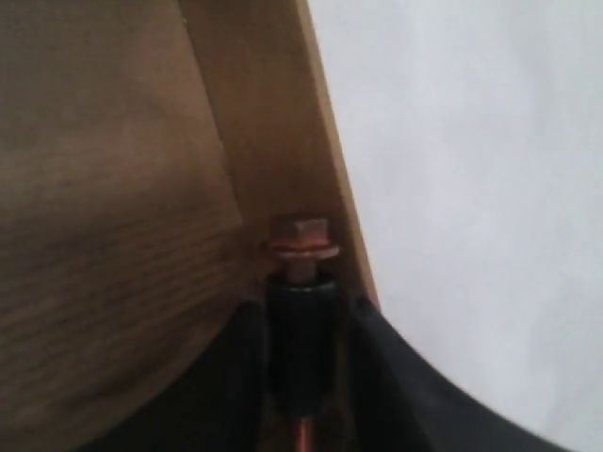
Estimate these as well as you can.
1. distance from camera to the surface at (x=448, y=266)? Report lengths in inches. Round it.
The depth is 9in.
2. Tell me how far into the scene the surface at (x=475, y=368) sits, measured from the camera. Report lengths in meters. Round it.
The camera is 0.25m from the surface at (x=475, y=368).
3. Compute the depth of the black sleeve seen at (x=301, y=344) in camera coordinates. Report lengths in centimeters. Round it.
Estimated at 11cm.
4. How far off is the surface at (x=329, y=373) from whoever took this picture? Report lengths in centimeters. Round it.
The camera is 11cm from the surface at (x=329, y=373).
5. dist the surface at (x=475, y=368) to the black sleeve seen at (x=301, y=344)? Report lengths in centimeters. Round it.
Close to 18cm.
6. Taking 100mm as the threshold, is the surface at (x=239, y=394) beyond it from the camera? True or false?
False.
